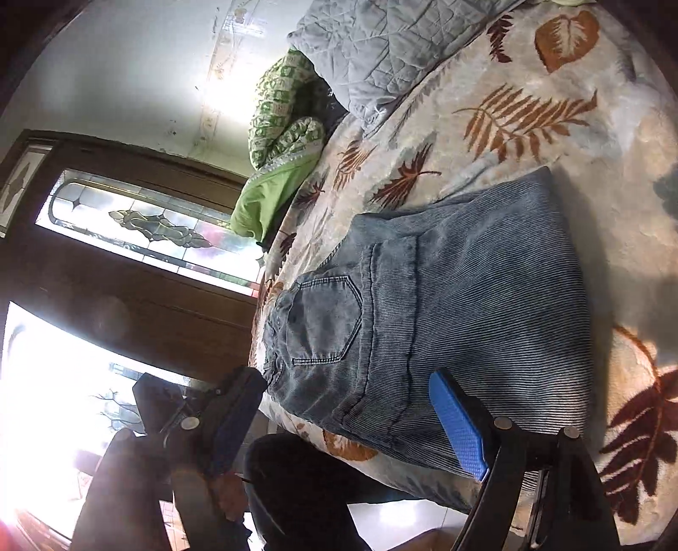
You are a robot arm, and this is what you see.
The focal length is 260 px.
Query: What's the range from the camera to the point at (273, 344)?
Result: ~40.5 cm
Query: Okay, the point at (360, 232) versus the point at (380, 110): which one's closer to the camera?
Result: The point at (360, 232)
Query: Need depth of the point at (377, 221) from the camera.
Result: ~26.3 cm
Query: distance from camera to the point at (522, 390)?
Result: ~10.6 cm
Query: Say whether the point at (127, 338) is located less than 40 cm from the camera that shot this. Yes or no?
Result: No
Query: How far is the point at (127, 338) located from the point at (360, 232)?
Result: ~105.9 cm
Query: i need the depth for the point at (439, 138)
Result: ~25.4 cm
